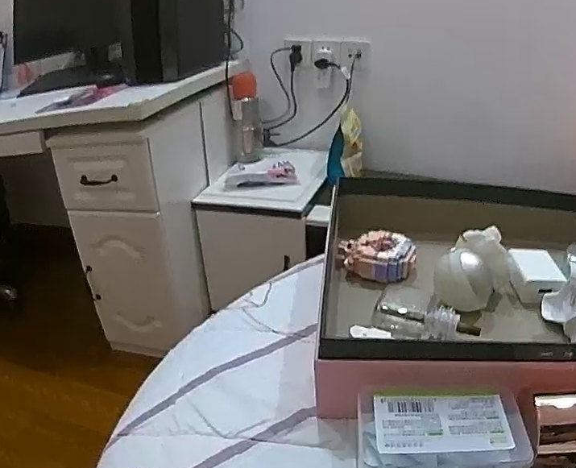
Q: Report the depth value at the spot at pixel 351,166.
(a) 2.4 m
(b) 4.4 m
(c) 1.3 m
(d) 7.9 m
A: c
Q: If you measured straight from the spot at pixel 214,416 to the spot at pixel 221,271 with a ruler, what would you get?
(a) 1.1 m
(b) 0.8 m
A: a
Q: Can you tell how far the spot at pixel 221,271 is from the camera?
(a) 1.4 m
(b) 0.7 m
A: a
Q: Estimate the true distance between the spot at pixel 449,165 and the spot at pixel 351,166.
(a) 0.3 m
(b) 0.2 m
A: a
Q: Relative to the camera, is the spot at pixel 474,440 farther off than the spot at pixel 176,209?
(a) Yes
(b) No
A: b
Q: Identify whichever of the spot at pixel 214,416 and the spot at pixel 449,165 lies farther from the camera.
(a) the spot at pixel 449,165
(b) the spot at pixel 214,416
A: a
